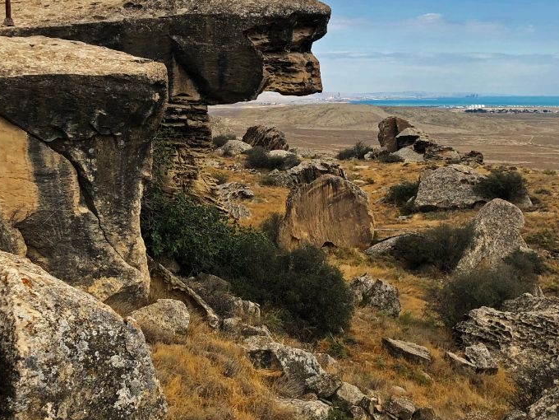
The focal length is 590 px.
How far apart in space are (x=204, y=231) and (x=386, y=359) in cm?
528

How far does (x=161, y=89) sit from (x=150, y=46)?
10.7ft

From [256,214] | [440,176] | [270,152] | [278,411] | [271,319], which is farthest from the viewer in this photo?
[270,152]

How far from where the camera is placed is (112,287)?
10277mm

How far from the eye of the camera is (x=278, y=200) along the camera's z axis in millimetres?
30011

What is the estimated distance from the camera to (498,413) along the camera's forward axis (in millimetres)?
10206

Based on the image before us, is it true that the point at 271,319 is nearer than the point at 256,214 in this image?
Yes

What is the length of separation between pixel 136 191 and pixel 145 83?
1.96 metres

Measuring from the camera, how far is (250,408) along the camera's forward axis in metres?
8.30

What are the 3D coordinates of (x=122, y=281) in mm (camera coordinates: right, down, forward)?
(-2810, 1275, 10477)

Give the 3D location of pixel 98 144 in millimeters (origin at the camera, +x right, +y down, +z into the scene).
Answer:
(-3046, -1089, 9944)

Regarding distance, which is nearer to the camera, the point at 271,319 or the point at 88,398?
the point at 88,398

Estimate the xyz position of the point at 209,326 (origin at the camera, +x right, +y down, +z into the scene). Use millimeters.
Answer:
(-1350, 2225, 11196)

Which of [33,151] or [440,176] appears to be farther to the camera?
[440,176]

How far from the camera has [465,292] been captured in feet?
56.1

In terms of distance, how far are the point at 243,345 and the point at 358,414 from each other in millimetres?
2531

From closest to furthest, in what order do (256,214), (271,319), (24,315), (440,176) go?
(24,315), (271,319), (256,214), (440,176)

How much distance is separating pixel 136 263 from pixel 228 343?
89.7 inches

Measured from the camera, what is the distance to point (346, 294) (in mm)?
14827

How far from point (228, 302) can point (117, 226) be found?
3.41 metres

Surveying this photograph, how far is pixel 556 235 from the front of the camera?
27.3 m

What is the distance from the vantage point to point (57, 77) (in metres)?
9.16

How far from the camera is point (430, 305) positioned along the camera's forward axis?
18101 millimetres
